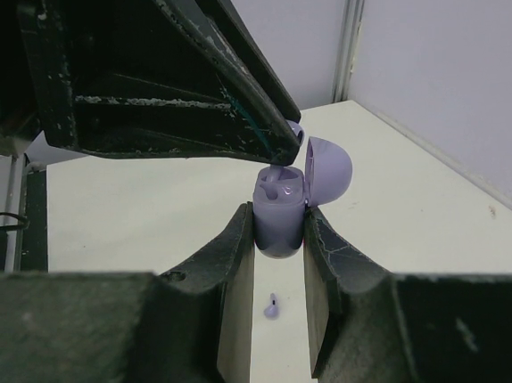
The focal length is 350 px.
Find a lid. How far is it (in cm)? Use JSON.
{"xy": [327, 162], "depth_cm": 13.0}
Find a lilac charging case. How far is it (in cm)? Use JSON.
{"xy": [284, 191], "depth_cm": 13.3}
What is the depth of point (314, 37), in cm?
81.3
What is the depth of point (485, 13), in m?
0.56
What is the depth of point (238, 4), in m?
0.69
